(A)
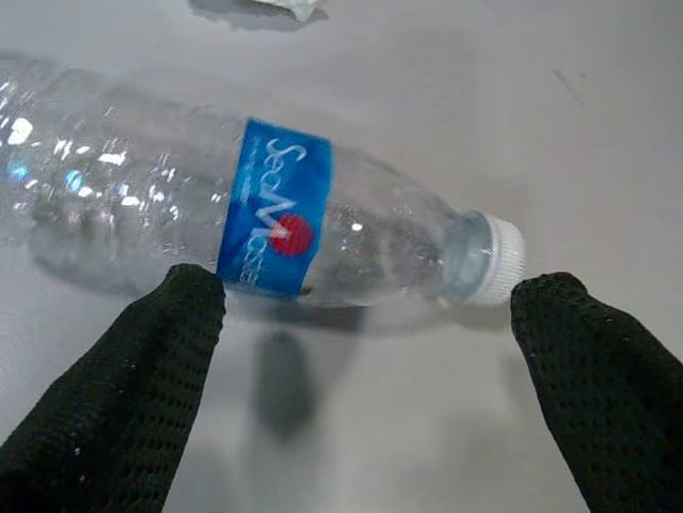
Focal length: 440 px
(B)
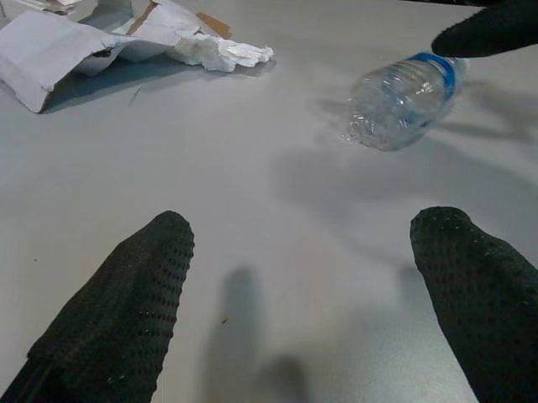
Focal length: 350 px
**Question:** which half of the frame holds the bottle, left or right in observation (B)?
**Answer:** Right.

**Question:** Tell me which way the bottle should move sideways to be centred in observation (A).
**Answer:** Right.

